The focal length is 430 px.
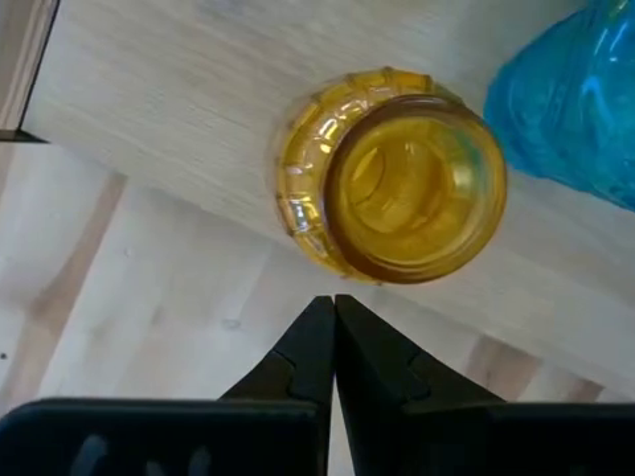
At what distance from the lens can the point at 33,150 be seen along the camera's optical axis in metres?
0.221

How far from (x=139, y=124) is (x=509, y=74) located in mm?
150

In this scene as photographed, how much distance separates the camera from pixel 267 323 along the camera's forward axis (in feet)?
0.818

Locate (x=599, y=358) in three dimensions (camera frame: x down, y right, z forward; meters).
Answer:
(0.060, 0.140, 0.217)

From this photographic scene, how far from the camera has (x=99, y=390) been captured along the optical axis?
0.252 meters

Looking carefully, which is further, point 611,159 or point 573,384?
point 573,384

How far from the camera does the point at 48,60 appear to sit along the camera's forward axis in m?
0.172

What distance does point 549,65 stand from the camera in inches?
5.16

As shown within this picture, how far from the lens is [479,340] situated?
0.851ft

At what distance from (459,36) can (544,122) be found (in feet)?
0.221

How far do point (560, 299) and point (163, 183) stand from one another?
0.193 metres

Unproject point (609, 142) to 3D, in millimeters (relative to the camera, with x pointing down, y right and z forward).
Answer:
(-25, 75, 113)

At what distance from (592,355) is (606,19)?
0.167 metres

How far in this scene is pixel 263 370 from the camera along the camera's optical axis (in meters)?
0.066

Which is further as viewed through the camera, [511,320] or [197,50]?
[511,320]

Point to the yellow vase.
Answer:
[392, 175]

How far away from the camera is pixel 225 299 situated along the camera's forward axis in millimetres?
245

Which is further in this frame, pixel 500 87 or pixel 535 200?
pixel 535 200
